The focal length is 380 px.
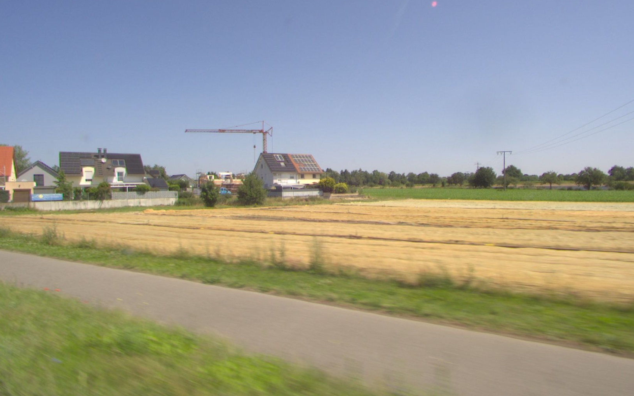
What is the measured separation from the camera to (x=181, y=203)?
72.0 metres

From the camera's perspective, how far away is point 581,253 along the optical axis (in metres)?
13.3

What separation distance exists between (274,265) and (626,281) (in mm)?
7829

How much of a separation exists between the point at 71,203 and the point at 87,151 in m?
19.5

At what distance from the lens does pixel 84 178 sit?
242ft

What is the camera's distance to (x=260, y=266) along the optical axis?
9538mm

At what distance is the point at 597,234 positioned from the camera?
19.5 m

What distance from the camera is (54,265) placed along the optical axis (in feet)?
34.3

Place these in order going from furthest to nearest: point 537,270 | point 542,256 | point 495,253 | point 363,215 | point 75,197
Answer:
point 75,197, point 363,215, point 495,253, point 542,256, point 537,270

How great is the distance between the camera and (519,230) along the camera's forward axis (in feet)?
73.7

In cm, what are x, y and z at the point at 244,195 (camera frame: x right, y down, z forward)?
(-1429, -46, 7576)

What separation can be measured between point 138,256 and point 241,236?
9.50 metres

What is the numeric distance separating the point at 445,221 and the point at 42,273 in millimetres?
26453

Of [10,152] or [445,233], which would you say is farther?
[10,152]

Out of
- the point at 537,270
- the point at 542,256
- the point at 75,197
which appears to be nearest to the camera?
the point at 537,270

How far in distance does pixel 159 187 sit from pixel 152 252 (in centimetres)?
6316

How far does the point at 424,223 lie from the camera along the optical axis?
2946 centimetres

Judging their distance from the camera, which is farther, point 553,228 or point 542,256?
point 553,228

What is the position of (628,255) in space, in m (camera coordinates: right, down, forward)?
(10.44, 1.86, 12.68)

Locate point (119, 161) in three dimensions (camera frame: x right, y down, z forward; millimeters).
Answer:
(-40911, -7227, 79453)

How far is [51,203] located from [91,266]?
62932 millimetres

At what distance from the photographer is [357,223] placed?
28.3 m

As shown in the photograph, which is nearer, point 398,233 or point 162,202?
point 398,233
